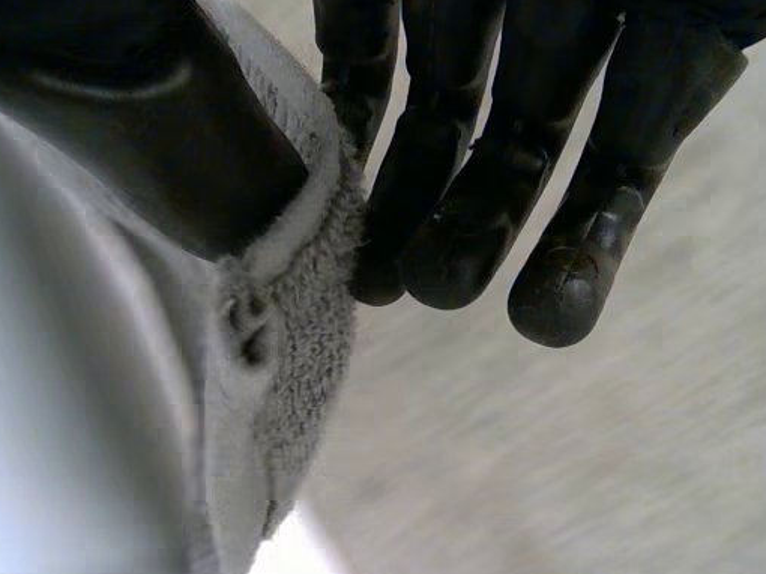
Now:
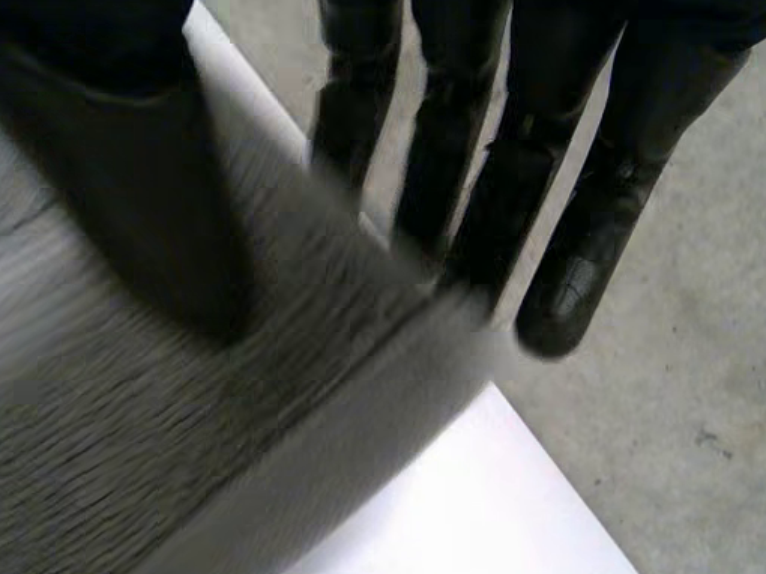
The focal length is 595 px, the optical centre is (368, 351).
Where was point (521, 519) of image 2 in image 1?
out of view
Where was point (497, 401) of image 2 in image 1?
out of view
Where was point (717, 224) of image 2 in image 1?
[552, 476]
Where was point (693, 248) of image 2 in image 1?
[533, 494]
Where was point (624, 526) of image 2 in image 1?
out of view
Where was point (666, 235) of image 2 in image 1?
[511, 479]
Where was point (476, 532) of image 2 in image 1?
out of view
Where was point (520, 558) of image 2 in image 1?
out of view
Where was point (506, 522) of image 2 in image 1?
out of view
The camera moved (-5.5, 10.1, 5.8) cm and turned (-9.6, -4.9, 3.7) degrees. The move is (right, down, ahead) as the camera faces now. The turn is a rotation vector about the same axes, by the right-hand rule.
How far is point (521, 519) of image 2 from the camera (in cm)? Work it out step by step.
In image 1: out of view, so can't triangulate
Depth ~ 38.0 cm
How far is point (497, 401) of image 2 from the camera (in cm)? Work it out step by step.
In image 1: out of view, so can't triangulate
Depth ~ 47.9 cm
